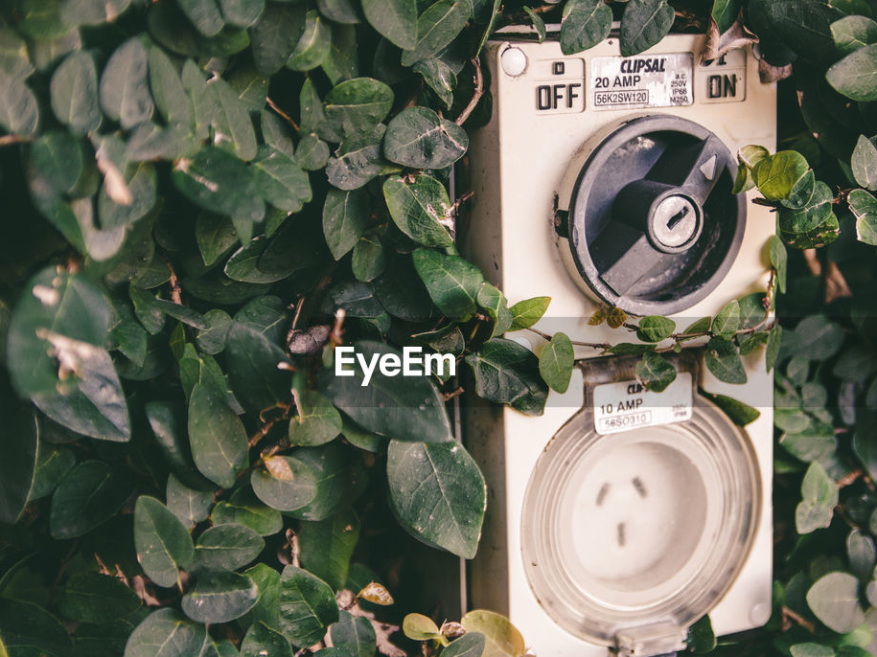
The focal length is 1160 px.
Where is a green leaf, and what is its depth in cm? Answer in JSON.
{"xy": [68, 354], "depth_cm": 30.1}
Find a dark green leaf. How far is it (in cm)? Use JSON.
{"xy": [437, 494], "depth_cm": 35.8}
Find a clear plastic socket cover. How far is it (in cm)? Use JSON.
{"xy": [639, 522], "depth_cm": 40.4}
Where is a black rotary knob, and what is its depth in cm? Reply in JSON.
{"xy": [656, 215], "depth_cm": 35.7}
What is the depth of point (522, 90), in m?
0.35
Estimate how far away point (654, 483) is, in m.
0.40
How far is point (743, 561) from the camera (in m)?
0.41
